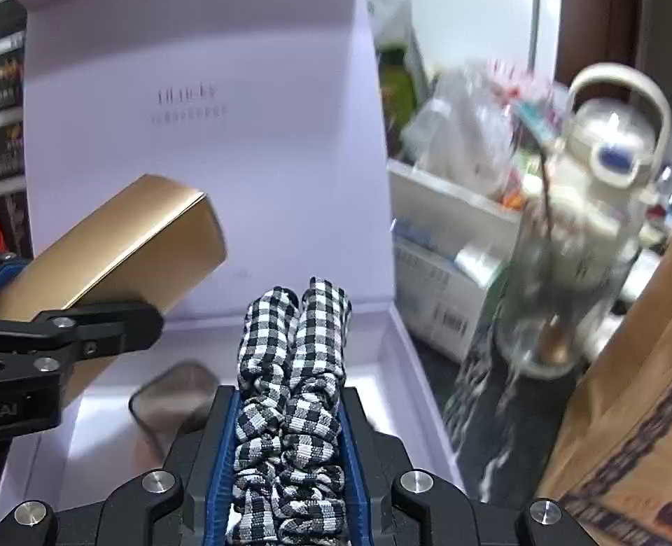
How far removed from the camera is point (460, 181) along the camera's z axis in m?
0.334

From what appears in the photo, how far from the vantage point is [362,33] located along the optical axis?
0.232m

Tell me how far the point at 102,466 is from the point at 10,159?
8.57 inches

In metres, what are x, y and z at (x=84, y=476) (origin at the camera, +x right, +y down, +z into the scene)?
(-0.151, 0.125, 0.209)

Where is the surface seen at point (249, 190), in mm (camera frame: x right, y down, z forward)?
(-48, -47, 236)

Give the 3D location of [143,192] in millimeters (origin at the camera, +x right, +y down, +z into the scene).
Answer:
(-81, -35, 168)

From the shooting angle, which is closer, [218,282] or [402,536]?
[402,536]

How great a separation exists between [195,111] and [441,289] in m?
0.191

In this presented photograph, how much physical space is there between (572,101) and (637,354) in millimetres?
234

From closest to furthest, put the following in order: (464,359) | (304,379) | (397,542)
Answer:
(397,542) < (304,379) < (464,359)

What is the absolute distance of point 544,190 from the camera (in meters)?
0.275

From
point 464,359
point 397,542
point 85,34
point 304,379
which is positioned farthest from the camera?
point 464,359

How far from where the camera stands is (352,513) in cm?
7.7

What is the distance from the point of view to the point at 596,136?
0.926ft

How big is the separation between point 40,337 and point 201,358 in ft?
0.534

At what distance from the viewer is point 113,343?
0.131 metres

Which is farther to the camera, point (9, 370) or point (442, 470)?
point (442, 470)

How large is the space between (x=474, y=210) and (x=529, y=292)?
0.285ft

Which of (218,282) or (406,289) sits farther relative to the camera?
(406,289)

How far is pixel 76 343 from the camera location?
11.4 centimetres

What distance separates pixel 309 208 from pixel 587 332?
233mm

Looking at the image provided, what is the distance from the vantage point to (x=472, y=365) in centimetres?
29.8

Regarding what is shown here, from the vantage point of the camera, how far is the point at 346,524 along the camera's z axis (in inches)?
3.34
